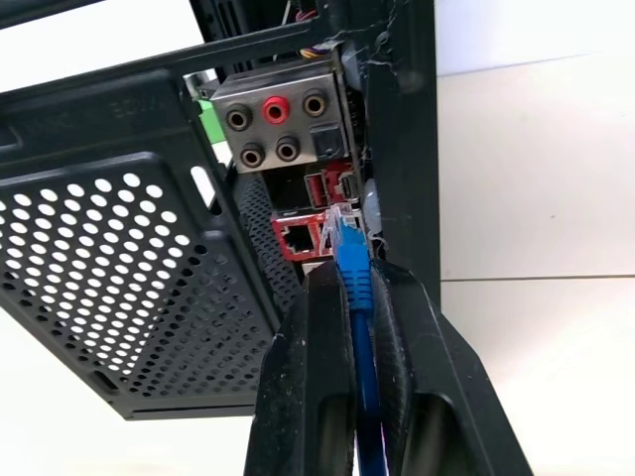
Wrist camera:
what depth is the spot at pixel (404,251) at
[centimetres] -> 13.3 centimetres
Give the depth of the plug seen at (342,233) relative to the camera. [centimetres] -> 10.6 centimetres
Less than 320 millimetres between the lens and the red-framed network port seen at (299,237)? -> Yes
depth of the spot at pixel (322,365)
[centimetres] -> 6.1 centimetres
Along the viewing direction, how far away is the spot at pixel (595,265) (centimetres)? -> 23.3 centimetres
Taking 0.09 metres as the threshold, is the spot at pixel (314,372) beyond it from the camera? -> No
